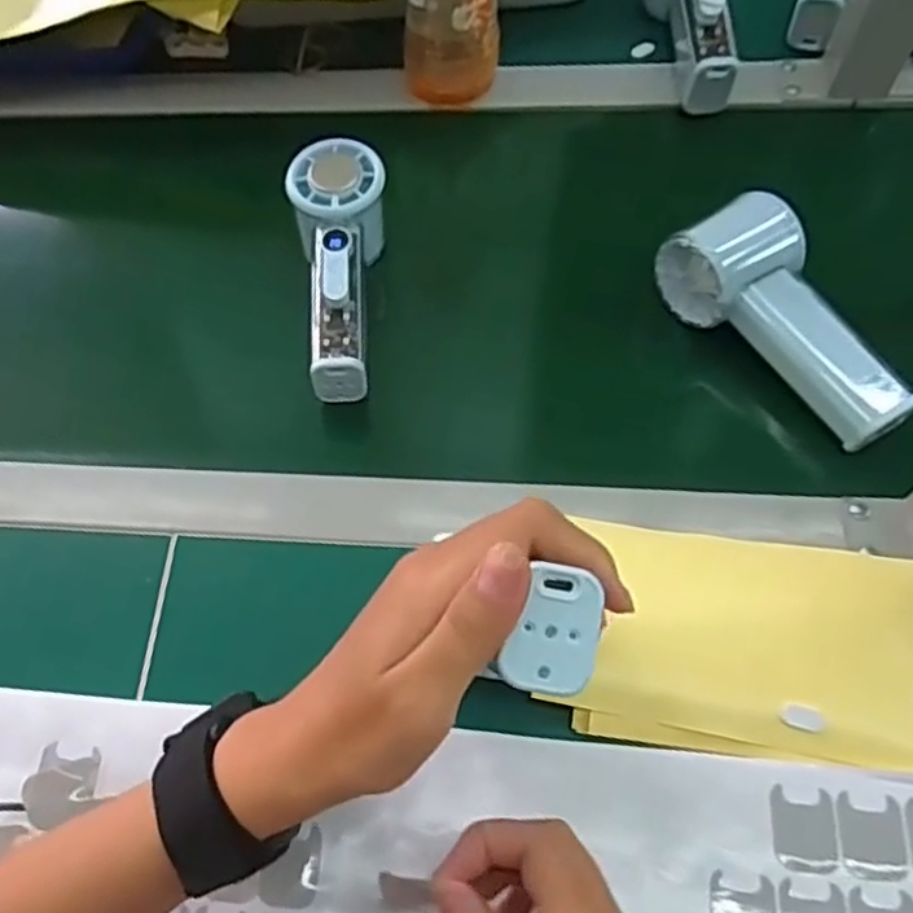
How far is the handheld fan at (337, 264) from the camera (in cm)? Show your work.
Edges: (335, 138), (335, 405)
Actual size ~ 16.0 cm
Size in pixels = 405 - 138 = 267 px
Focal length ~ 820 px
Distance = focal length * actual size / size in pixels = 820 * 16.0 / 267 = 49.1 cm
